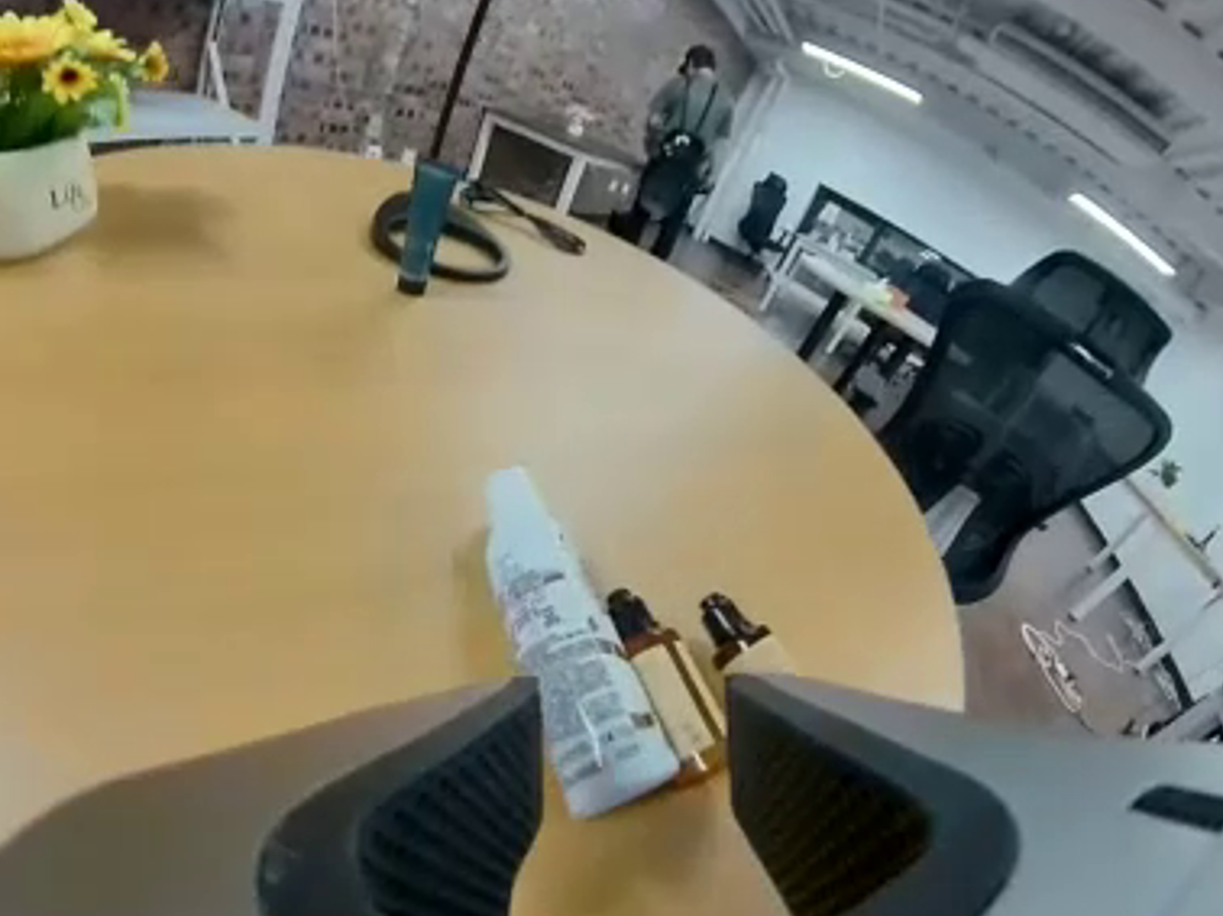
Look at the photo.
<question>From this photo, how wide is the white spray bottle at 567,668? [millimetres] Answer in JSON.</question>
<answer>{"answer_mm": 36}</answer>
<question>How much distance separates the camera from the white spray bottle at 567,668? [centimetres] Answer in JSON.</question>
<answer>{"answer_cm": 15.6}</answer>
